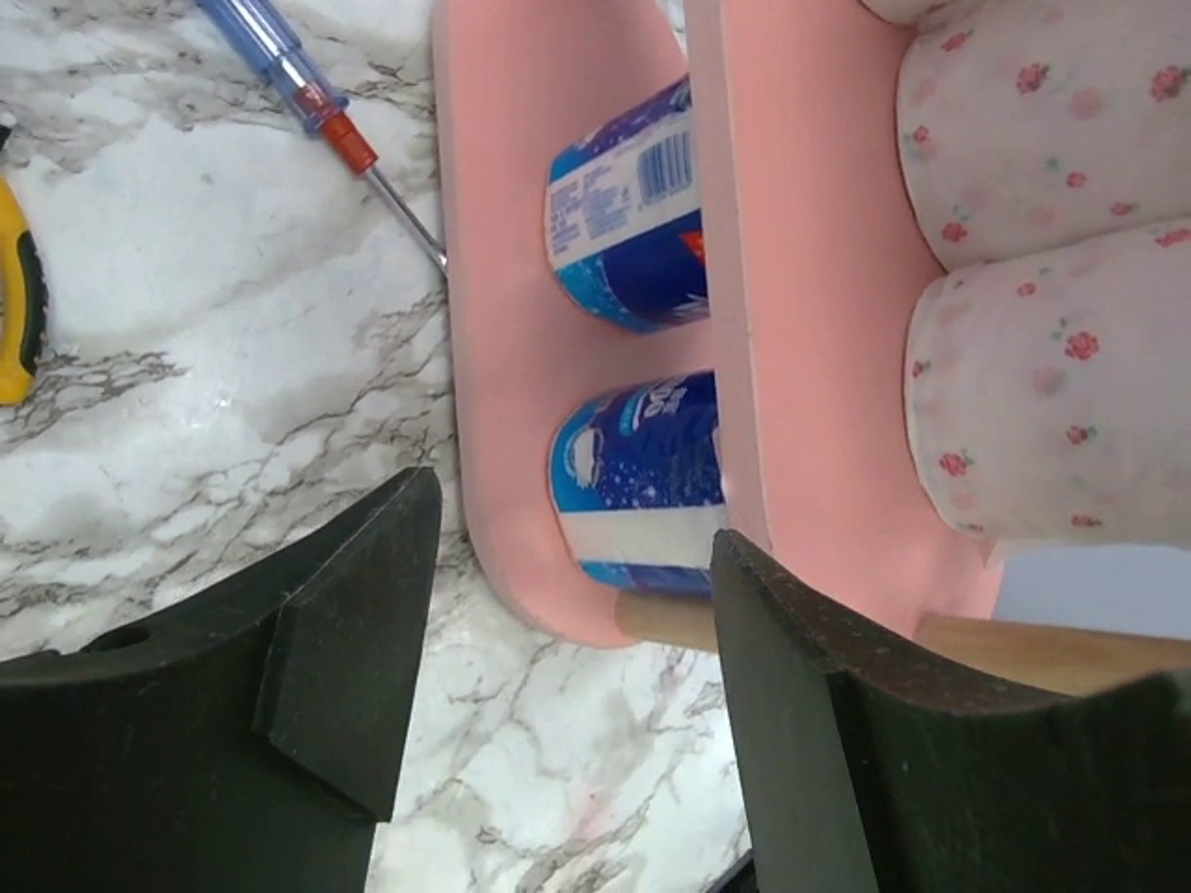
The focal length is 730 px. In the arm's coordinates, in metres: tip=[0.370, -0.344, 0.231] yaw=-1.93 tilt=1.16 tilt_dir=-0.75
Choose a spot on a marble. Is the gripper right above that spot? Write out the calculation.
Marble: pixel (246, 371)
Going straight down, the gripper lands at: (264, 552)
Gap right in the picture ≈ -0.012 m
Gap up in the picture ≈ 0.075 m
Picture right, in the arm's axes = (cos(yaw), sin(yaw)) = (cos(-1.93), sin(-1.93)) = (-0.352, -0.936)
Picture up, in the arm's axes = (-sin(yaw), cos(yaw)) = (0.936, -0.352)
Move = gap right × picture right + gap up × picture up = -0.012 × (-0.352, -0.936) + 0.075 × (0.936, -0.352) = (0.074, -0.015) m
Goal = tip + move = (0.370, -0.344) + (0.074, -0.015) = (0.444, -0.359) m
Distance to move = √(0.074² + (-0.015)²) = 0.076 m
Lined up (within 0.02 m)? 0.076 ≥ 0.02, so no
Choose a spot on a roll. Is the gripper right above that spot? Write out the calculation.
Roll: pixel (1048, 361)
Going straight down, the gripper lands at: (264, 552)
Gap right in the picture ≈ 0.164 m
Gap up in the picture ≈ 0.059 m
Picture right, in the arm's axes = (cos(yaw), sin(yaw)) = (cos(-1.93), sin(-1.93)) = (-0.352, -0.936)
Picture up, in the arm's axes = (-sin(yaw), cos(yaw)) = (0.936, -0.352)
Move = gap right × picture right + gap up × picture up = 0.164 × (-0.352, -0.936) + 0.059 × (0.936, -0.352) = (-0.003, -0.174) m
Goal = tip + move = (0.370, -0.344) + (-0.003, -0.174) = (0.367, -0.518) m
Distance to move = √((-0.003)² + (-0.174)²) = 0.174 m
Lined up (within 0.02 m)? 0.174 ≥ 0.02, so no
